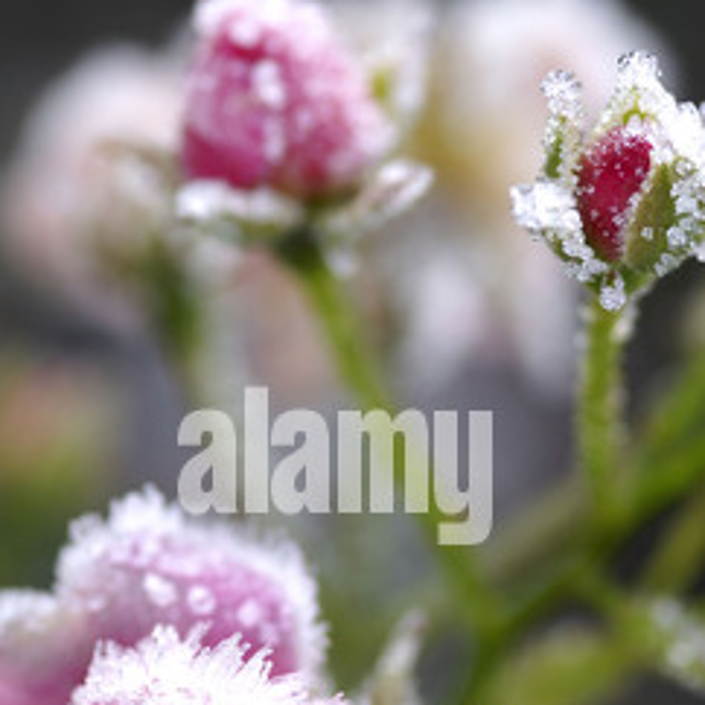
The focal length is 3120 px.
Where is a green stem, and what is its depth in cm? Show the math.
Location: (388, 432)
Endpoints: (295, 237), (490, 630)
Size in pixels = √((490 − 295)² + (630 − 237)²) = 439 px
Real size ≈ 3.0 cm
Distance from the camera = focal length × real size / size in pixels = 3120 × 3.0 / 439 = 21.3 cm
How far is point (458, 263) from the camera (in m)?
0.271
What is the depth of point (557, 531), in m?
0.235
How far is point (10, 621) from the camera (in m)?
0.187
